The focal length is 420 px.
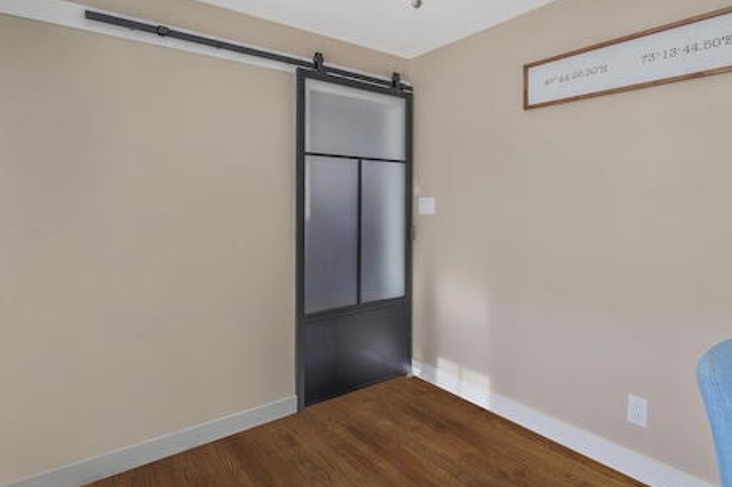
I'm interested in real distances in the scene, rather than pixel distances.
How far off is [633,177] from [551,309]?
0.83m

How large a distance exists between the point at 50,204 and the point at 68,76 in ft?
1.94

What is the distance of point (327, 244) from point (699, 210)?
6.74 feet

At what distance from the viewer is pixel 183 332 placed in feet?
7.96

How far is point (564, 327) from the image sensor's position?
2212mm

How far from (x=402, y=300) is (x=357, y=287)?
1.37 ft

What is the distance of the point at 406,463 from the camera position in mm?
2100

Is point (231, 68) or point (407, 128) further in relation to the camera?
point (407, 128)

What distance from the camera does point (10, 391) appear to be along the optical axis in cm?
205

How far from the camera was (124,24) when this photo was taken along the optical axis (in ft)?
7.03

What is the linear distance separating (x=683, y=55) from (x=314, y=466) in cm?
253

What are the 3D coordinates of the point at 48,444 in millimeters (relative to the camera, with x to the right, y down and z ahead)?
(-1406, 896, 2133)

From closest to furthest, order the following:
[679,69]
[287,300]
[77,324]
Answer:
[679,69], [77,324], [287,300]

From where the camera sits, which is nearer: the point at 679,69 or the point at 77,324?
the point at 679,69

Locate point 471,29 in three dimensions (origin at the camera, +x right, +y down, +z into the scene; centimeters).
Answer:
(69, -138, 258)

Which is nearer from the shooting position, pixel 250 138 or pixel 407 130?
pixel 250 138

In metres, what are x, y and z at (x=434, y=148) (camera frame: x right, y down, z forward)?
(0.51, -0.70, 2.99)

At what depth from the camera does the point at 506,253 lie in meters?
2.51

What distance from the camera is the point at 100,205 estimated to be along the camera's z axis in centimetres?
217

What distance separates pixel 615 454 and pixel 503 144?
69.1 inches

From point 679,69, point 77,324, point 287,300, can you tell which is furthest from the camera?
point 287,300

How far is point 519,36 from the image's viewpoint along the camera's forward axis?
234 centimetres

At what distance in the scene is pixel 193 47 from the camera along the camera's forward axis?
2343mm
